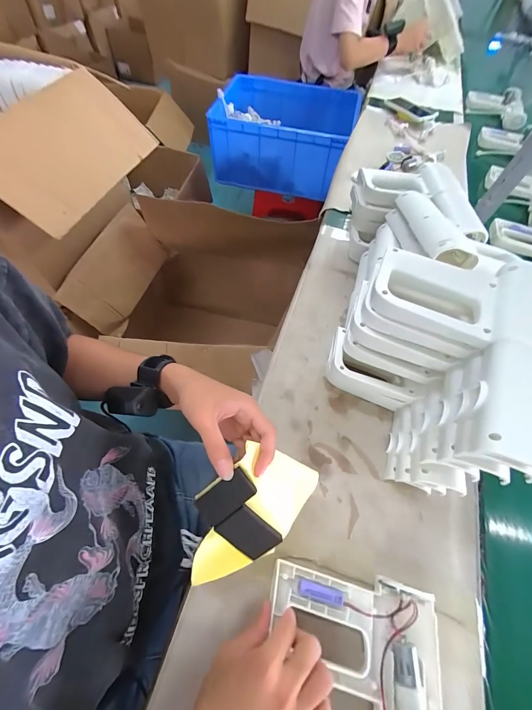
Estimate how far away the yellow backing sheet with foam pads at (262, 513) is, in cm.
30.3
